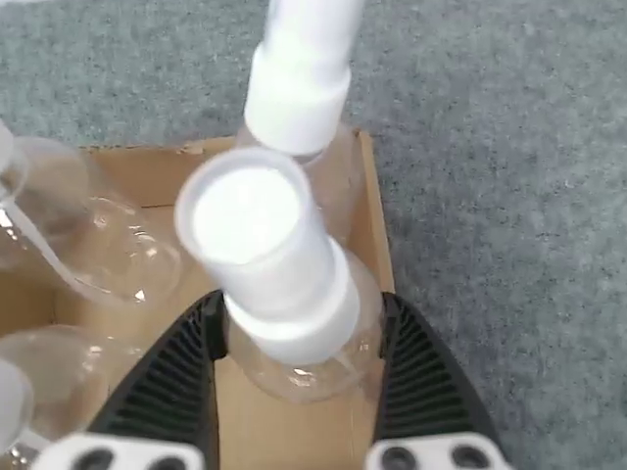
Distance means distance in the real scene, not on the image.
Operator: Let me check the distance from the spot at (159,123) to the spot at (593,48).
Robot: 273 millimeters
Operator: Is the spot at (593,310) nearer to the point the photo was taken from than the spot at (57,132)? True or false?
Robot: true
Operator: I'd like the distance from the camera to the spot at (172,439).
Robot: 82 millimeters
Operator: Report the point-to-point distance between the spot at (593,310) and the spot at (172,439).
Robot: 223 millimeters
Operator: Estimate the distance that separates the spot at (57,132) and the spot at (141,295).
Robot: 123 millimeters
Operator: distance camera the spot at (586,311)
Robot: 229 millimeters
